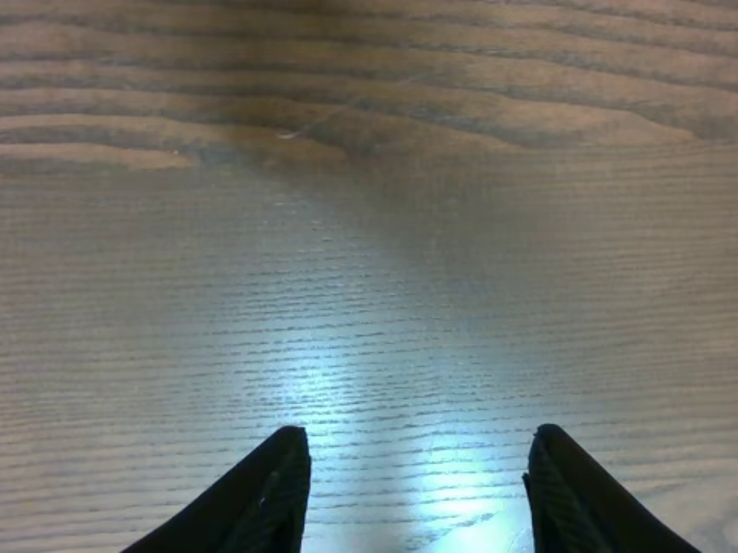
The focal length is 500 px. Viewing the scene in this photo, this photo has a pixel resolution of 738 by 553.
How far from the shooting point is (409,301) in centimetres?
22.7

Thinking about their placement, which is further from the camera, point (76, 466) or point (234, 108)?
point (76, 466)

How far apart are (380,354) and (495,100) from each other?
4.87 inches

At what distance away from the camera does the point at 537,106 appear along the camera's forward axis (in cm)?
21.3

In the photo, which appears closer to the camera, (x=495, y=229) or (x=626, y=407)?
(x=495, y=229)

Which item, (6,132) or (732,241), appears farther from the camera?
(732,241)

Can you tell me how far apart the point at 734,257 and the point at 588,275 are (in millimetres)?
78

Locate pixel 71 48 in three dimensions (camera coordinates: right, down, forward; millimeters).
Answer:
(-113, -87, 199)

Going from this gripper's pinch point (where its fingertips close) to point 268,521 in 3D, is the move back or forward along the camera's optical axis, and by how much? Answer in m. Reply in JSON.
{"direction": "back", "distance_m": 0.018}

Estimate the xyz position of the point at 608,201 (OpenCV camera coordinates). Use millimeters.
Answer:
(111, -35, 223)

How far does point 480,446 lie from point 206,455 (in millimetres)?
130

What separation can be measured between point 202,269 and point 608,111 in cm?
19.1

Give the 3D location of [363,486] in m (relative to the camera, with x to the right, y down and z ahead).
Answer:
(-0.002, 0.102, 0.244)

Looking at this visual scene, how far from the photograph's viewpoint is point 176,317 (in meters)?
0.22

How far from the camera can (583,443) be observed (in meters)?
0.25

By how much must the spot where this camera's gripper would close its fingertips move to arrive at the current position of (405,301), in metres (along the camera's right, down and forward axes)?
(0.009, -0.022, 0.132)

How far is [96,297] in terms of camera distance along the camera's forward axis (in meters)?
0.22

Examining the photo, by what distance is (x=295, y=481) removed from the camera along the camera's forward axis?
0.301 ft

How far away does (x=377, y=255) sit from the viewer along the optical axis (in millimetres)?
222

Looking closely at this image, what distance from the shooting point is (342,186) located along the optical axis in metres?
0.21

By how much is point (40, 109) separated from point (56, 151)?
0.02 meters

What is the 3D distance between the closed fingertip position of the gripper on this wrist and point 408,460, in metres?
0.16

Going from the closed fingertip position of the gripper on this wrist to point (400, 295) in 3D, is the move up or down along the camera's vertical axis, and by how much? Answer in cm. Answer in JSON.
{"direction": "up", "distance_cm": 2.5}

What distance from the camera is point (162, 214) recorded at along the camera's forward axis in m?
0.21

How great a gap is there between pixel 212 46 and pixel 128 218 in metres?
0.08
